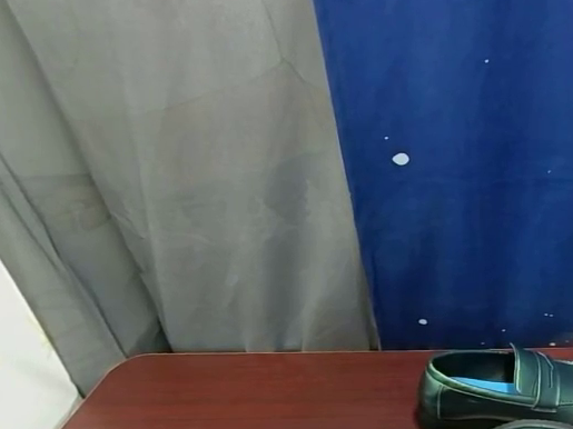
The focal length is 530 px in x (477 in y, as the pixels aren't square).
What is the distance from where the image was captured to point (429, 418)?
1.970 feet

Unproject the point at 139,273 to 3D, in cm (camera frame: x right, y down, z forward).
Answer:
(-21.2, 10.2, 90.2)

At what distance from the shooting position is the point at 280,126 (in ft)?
2.054

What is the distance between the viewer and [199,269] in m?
0.767

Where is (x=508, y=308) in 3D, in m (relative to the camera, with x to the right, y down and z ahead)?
(0.292, 0.142, 0.664)

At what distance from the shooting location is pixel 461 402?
1.832 ft

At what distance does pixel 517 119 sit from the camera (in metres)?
0.532

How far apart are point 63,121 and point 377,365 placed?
533mm

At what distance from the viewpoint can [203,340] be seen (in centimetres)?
84.6

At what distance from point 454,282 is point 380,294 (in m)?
0.103

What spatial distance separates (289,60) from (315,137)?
0.094 metres

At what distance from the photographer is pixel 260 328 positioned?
79.4 cm

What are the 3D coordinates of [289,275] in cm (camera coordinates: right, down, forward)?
(0.4, 9.1, 73.6)

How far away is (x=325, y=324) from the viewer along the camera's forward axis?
0.757 m

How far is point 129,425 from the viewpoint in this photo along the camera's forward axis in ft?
2.398
